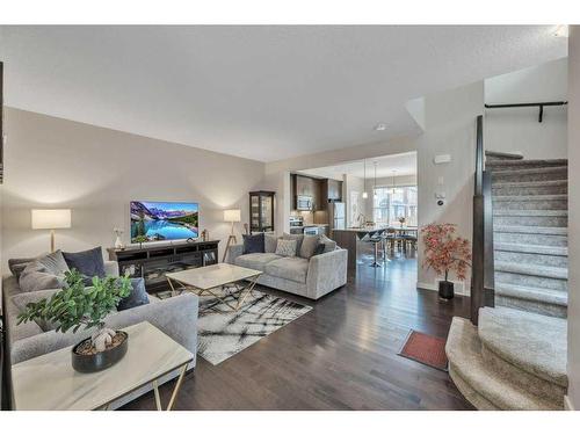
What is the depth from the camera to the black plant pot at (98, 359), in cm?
110.3
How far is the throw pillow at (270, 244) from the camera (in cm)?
472.3
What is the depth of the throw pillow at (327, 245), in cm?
393.8
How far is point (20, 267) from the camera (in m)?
2.593
